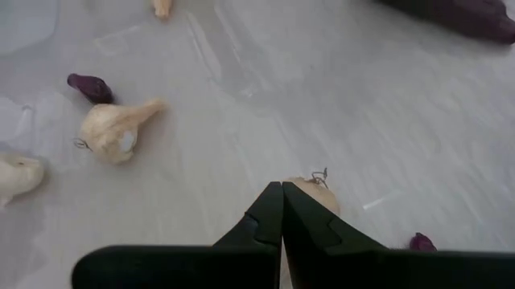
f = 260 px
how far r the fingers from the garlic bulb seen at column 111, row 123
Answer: approx. 14.6 cm
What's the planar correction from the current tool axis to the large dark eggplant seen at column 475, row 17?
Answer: right by 15.9 cm and up by 7.9 cm
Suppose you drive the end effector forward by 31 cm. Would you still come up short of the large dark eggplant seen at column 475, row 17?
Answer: no
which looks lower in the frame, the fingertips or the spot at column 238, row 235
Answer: the spot at column 238, row 235
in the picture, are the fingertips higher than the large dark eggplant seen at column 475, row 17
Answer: no
